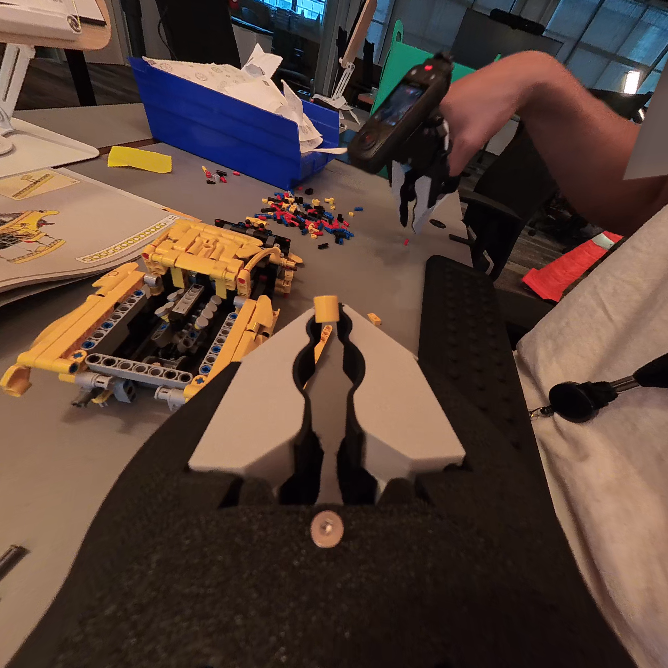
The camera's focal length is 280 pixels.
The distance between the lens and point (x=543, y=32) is 461.3 cm.
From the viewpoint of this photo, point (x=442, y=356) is 26.1 cm away.
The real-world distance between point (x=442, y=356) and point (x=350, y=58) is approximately 155.4 cm.
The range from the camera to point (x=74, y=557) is 13.0 cm.
